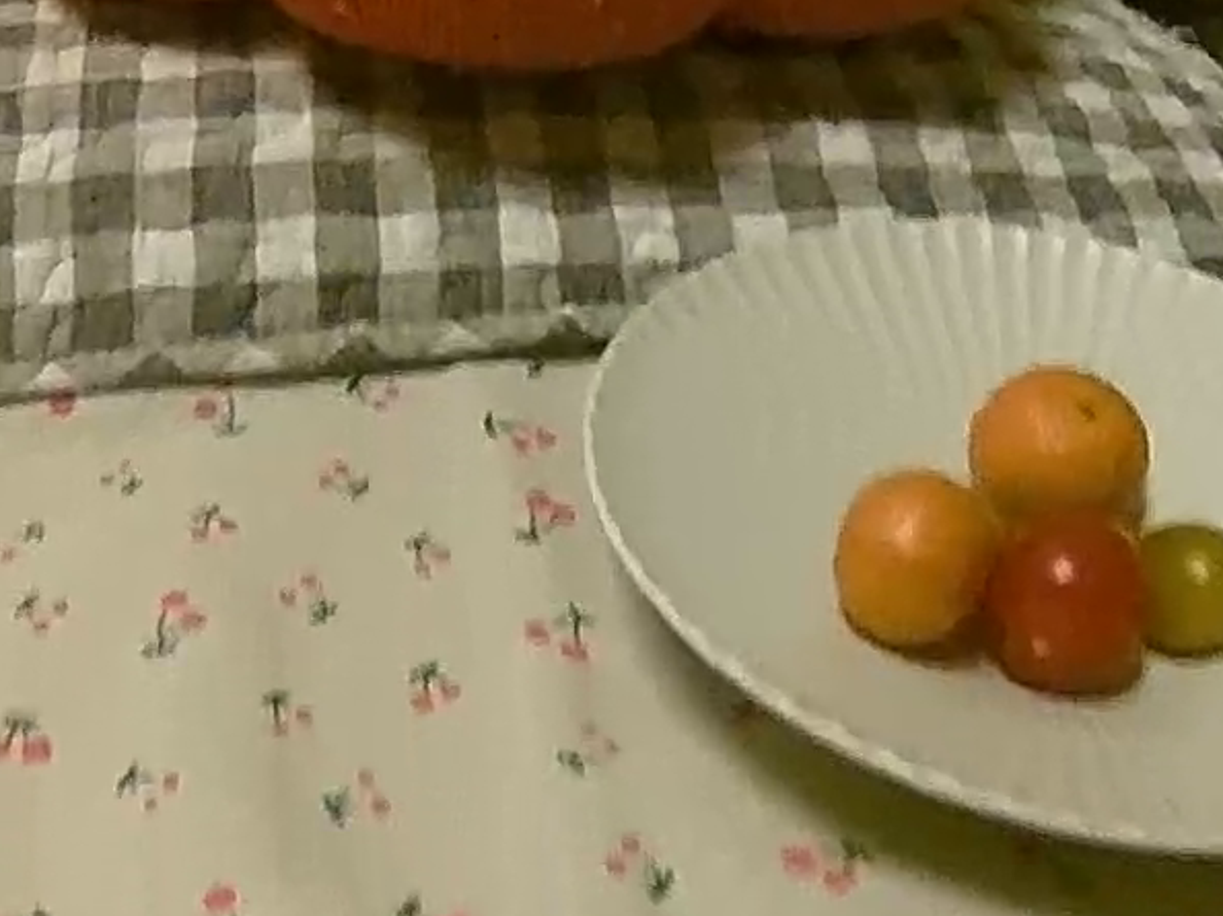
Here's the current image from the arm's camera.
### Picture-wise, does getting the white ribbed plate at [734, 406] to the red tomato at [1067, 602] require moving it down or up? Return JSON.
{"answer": "down"}

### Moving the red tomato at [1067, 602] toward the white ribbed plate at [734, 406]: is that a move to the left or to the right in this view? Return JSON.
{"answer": "left"}

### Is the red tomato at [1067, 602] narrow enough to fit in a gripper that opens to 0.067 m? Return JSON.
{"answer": true}

